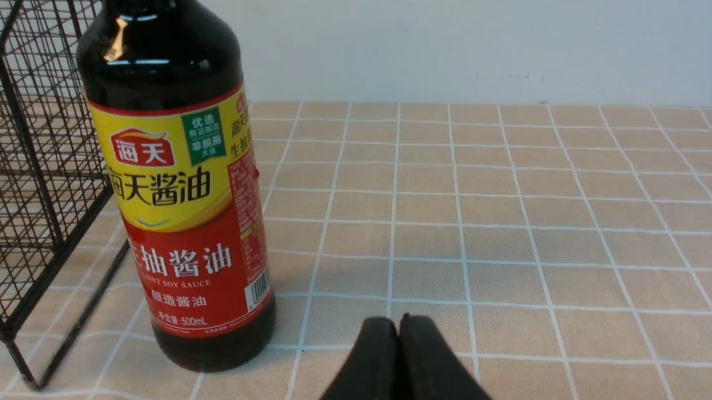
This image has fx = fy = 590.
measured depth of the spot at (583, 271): 37 cm.
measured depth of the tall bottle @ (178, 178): 23 cm.
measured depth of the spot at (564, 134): 52 cm.
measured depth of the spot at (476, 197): 44 cm.
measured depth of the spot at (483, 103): 57 cm.
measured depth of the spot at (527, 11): 52 cm.
